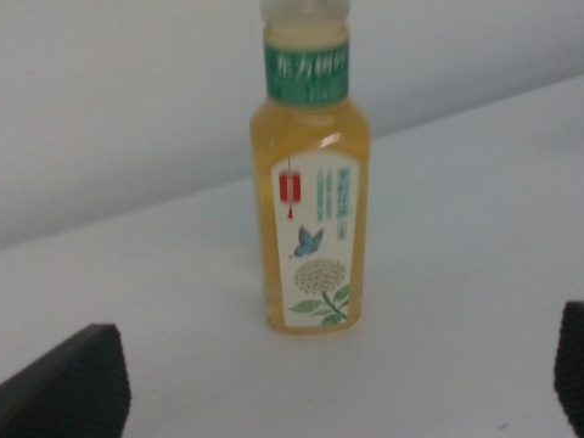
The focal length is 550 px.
Prompt: How much lateral travel brings the tool tip in line with the juice bottle? Tell me briefly.
Response: Around 0.9 cm to the left.

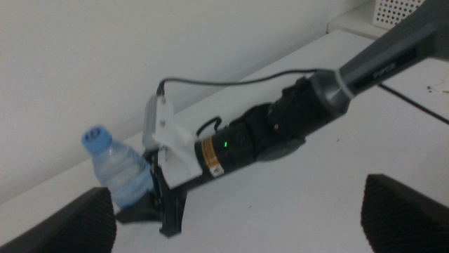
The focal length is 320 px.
Prompt: How much lateral travel brings the tool tip in line with the bottle? Tell me briefly.
Response: Around 12.6 cm to the left.

